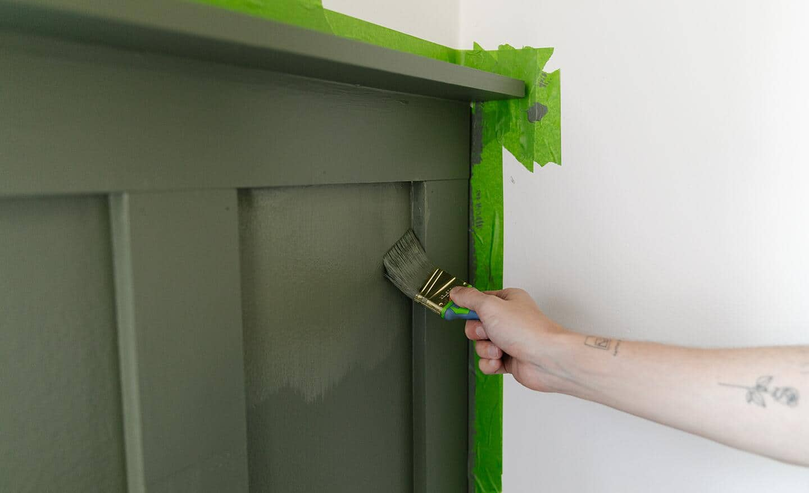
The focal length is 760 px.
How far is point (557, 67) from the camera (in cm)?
83.4
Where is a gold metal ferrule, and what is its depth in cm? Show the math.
Position in the image: (437, 290)
Opposite edges: (424, 305), (452, 275)
Size in pixels = √((452 - 424)² + (305 - 275)²) = 41 px
Actual size ≈ 4.4 cm
Distance = focal length · actual size / size in pixels = 760 · 4.4 / 41 = 81.6 cm
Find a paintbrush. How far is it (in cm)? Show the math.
Position in the image: (423, 279)
Opposite edges: (391, 246), (477, 319)
Size in pixels = √((477 - 391)² + (319 - 246)²) = 113 px
Actual size ≈ 12.1 cm
Distance = focal length · actual size / size in pixels = 760 · 12.1 / 113 = 81.4 cm
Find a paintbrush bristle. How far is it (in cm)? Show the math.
Position in the image: (408, 264)
Opposite edges: (408, 229), (411, 298)
Size in pixels = √((411 - 408)² + (298 - 229)²) = 69 px
Actual size ≈ 7.4 cm
Distance = focal length · actual size / size in pixels = 760 · 7.4 / 69 = 81.5 cm
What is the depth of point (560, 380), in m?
0.750
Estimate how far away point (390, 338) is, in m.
0.843
